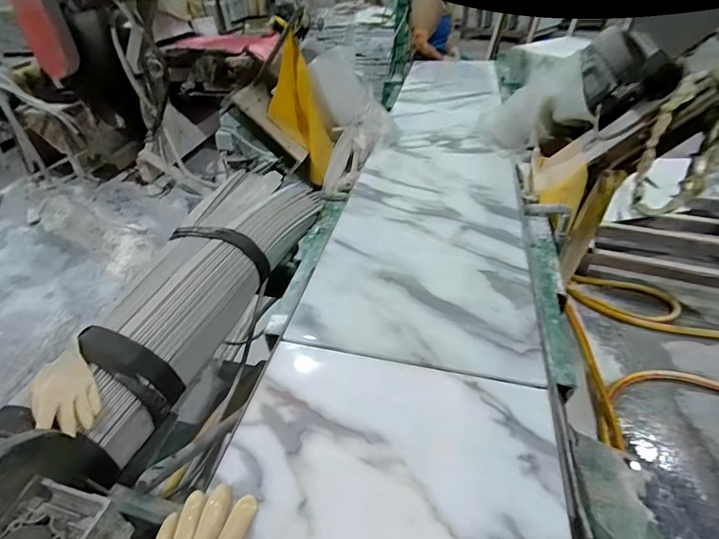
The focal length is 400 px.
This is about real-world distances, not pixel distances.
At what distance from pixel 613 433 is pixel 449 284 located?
97.5 centimetres

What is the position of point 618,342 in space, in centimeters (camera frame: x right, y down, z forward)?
(104.5, 29.8, 173.3)

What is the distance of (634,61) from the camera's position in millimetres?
1206

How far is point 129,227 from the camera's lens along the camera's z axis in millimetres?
2283

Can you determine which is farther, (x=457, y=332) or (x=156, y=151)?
(x=156, y=151)

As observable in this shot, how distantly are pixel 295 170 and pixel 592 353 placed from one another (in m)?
1.334

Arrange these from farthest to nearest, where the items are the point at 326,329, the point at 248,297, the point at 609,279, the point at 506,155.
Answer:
the point at 609,279, the point at 506,155, the point at 248,297, the point at 326,329

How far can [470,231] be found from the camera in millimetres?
1019

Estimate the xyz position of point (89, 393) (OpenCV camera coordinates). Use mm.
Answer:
(-508, 233, 723)

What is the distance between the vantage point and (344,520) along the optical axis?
50.8 cm

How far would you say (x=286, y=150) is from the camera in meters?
1.351

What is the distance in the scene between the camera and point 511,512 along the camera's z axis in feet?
1.823

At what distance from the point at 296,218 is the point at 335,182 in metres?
0.330

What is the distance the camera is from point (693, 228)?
6.719ft

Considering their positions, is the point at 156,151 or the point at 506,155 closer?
the point at 506,155

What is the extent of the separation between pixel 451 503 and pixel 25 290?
2.215 meters

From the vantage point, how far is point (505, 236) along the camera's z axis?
999 mm

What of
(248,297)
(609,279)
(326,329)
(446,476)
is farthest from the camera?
(609,279)

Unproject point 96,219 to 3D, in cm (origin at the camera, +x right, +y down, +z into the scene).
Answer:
(-157.4, -30.0, 230.2)

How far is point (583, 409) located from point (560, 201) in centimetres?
77.6

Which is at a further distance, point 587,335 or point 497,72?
point 497,72

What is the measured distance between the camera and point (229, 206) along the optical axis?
115.0 cm

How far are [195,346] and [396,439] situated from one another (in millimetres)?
494
